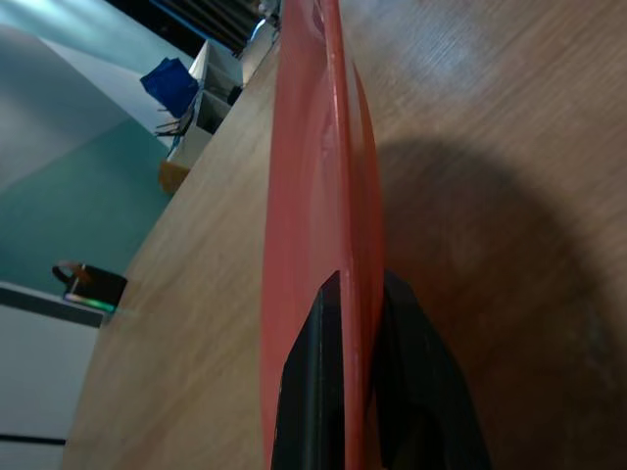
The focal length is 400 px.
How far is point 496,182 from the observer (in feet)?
0.478

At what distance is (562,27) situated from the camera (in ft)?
0.483

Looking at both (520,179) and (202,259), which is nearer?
(520,179)

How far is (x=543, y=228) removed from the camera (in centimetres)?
12.4

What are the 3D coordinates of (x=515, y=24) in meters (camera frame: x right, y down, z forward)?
(0.086, -0.086, 0.168)

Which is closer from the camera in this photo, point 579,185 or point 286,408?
point 286,408

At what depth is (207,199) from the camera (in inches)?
19.54

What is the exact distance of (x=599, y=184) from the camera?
116mm

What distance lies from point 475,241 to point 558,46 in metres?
0.078

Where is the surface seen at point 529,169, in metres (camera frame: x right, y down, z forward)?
(0.074, -0.021, 0.136)

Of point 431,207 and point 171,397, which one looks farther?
point 171,397

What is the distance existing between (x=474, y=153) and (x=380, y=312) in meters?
0.104

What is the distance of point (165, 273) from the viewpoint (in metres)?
0.519

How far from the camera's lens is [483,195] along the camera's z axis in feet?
0.484

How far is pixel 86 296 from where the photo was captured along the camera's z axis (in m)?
0.690

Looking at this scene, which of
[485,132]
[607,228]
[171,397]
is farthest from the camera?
[171,397]

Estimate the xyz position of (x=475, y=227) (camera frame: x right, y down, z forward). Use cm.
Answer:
(5.9, -0.1, 14.5)

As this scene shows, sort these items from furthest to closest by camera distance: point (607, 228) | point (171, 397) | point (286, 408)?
point (171, 397) → point (607, 228) → point (286, 408)

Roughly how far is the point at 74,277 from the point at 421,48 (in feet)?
2.265

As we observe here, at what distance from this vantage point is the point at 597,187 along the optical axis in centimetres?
11.6

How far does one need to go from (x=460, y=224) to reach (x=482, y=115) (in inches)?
1.94

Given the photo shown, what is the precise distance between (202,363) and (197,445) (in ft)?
0.192

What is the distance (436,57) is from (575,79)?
83mm
